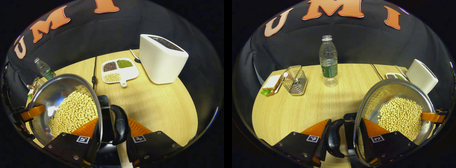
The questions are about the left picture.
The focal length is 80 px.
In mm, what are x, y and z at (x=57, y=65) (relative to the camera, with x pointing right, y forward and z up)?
(-475, 495, 183)

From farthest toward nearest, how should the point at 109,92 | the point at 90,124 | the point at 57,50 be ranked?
the point at 57,50 → the point at 109,92 → the point at 90,124

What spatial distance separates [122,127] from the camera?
0.287ft

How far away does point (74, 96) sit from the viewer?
211mm

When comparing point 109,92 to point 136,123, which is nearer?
point 136,123

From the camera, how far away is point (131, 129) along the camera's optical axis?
0.085 m

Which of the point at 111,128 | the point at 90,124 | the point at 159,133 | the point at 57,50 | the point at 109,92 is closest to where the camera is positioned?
the point at 159,133

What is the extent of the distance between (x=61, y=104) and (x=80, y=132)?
7.70 inches

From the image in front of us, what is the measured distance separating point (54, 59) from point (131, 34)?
61.9 centimetres

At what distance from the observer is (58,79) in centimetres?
18.3

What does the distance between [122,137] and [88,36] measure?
21.61 inches

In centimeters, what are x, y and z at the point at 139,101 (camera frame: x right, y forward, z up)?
(8.5, 21.1, -6.1)

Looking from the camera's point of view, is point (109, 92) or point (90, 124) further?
point (109, 92)

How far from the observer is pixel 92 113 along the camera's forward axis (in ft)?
0.531

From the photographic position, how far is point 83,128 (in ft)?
0.287

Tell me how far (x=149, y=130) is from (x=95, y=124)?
0.086 meters

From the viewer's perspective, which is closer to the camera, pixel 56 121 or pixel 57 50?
pixel 56 121

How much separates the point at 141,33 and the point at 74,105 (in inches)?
23.04

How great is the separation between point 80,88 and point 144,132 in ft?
0.627

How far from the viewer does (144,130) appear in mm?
78

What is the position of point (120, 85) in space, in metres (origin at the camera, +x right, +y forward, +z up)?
(0.030, 0.263, -0.004)

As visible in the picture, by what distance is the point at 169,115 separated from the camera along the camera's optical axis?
15.6 cm

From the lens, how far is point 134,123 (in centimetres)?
10.4
